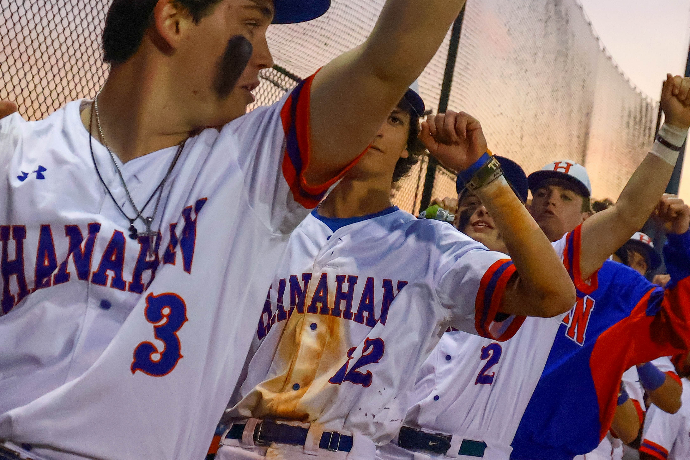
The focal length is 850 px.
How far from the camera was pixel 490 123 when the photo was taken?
639cm

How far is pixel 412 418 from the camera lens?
3115mm

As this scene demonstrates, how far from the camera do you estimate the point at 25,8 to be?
399 cm

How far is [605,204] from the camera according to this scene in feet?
27.0

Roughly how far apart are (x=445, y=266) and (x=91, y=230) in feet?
4.34

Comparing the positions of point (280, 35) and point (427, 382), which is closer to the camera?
point (427, 382)

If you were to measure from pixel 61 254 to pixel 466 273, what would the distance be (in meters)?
1.32

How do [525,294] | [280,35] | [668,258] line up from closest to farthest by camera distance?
[525,294] < [668,258] < [280,35]

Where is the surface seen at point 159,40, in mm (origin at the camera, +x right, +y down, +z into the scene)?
(-341, -345, 1563)

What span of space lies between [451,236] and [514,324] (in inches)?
13.7

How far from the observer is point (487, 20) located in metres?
6.18

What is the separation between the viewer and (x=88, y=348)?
1258 millimetres

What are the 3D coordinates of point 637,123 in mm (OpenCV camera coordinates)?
(3200, -1157, 9651)

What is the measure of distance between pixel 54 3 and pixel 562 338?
9.42 feet

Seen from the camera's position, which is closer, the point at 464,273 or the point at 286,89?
the point at 464,273

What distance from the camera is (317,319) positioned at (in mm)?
2366

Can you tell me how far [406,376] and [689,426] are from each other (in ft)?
12.5

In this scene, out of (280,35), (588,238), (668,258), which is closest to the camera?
(588,238)

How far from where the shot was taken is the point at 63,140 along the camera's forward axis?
1.49 m

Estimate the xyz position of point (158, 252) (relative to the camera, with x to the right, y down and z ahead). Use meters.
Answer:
(-0.30, 0.04, 1.34)

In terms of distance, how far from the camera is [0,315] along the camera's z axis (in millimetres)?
1391

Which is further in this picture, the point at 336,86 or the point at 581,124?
the point at 581,124

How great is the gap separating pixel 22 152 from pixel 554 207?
3209 millimetres
